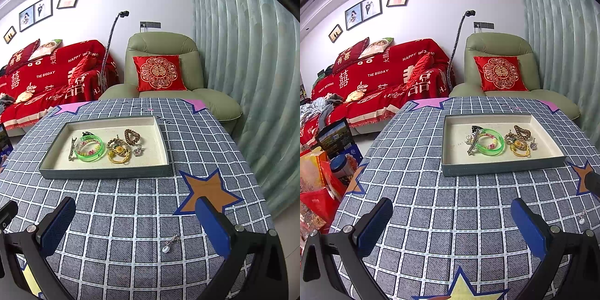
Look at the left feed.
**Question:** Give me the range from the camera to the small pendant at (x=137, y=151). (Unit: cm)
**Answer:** ~34.2 centimetres.

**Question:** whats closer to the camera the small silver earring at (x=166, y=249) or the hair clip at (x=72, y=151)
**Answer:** The small silver earring.

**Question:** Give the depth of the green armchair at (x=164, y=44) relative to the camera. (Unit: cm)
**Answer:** ~110.6 centimetres.

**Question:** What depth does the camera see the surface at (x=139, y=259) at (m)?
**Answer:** ~0.166 metres.

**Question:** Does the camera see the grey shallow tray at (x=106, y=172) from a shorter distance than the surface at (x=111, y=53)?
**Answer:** Yes.

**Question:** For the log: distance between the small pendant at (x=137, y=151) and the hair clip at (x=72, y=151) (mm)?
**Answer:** ~165 millimetres.

